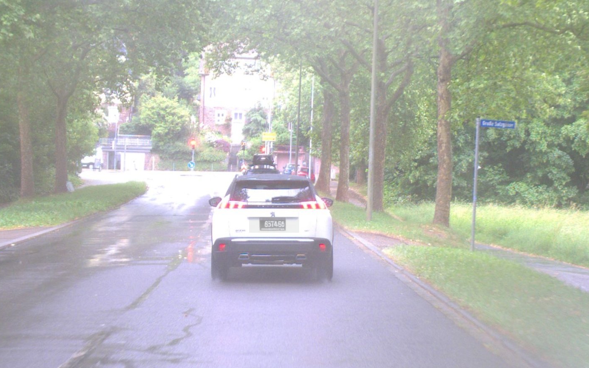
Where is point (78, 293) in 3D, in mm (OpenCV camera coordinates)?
(-2711, 1358, 18095)

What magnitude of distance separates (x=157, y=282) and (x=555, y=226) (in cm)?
3982

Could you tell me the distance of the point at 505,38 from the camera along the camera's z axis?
37.4 meters

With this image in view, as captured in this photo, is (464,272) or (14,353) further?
(464,272)

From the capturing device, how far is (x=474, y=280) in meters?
18.9

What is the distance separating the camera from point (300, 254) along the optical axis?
19.8m

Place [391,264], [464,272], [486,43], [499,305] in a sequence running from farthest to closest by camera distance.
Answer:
[486,43] > [391,264] > [464,272] > [499,305]

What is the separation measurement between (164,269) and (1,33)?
23512mm

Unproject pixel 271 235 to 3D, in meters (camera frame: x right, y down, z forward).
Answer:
(-0.31, 0.70, 19.76)

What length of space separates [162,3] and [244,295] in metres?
26.6

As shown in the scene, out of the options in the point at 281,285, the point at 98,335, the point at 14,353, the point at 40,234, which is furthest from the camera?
the point at 40,234

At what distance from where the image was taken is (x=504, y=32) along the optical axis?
3642cm

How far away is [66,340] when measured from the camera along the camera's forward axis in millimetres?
12941

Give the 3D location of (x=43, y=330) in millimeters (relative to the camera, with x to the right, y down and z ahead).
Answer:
(-2401, 1391, 13772)

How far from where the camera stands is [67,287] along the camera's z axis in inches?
715

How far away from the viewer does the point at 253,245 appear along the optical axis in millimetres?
19719

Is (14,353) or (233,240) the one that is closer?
(14,353)

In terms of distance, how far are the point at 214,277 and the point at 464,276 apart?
3.46 m

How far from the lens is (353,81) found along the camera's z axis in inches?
2650

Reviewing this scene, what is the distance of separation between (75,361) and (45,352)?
1.29ft

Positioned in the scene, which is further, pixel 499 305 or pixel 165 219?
pixel 165 219

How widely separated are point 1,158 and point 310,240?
6246 centimetres

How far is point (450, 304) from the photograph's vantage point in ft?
55.9
